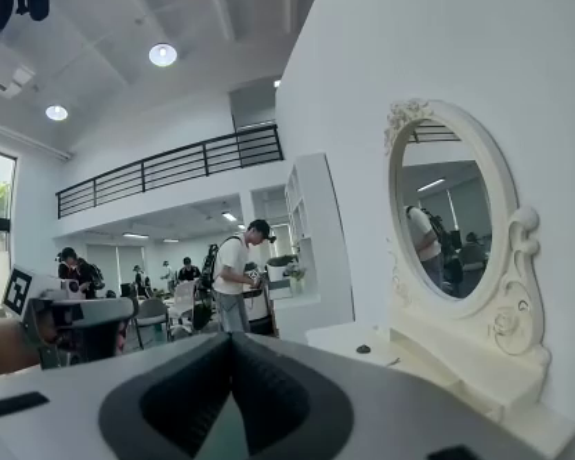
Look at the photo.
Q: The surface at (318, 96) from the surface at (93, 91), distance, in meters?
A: 5.6
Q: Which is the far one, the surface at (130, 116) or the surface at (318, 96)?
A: surface at (130, 116)
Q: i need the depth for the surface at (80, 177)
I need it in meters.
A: 3.5
